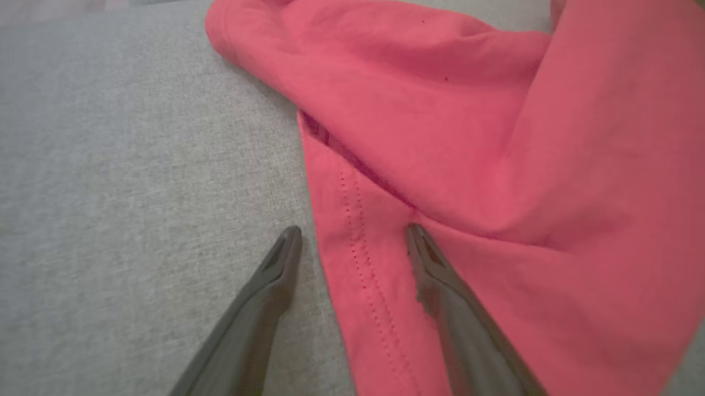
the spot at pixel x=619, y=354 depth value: 0.08 meters
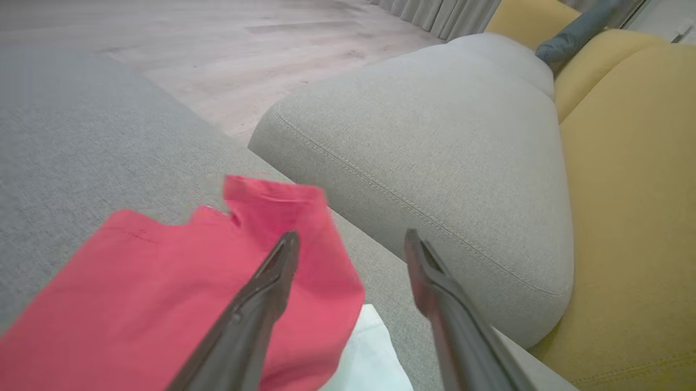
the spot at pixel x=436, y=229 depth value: 0.37 meters
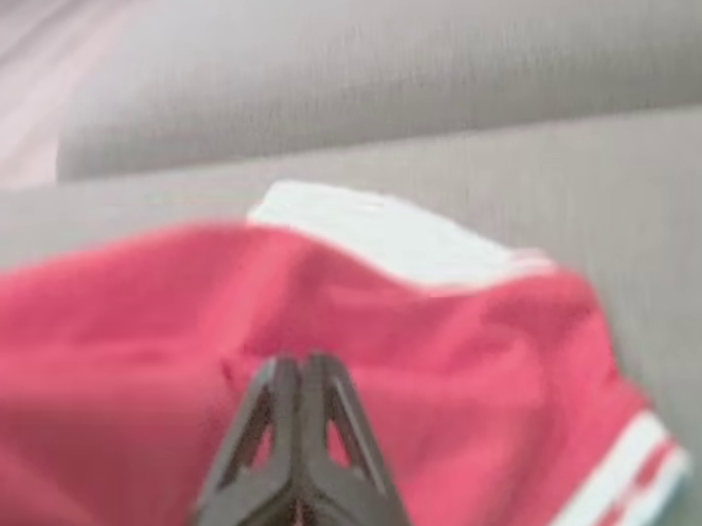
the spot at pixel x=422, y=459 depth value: 0.16 meters
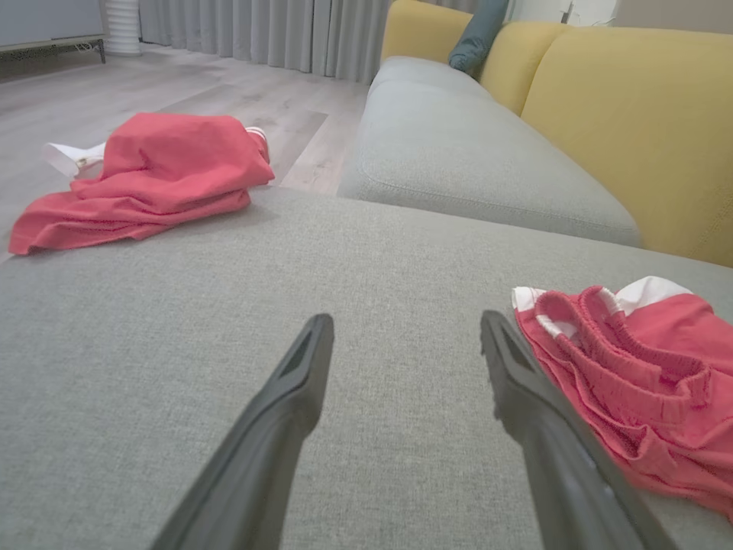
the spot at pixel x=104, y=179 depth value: 0.35 meters
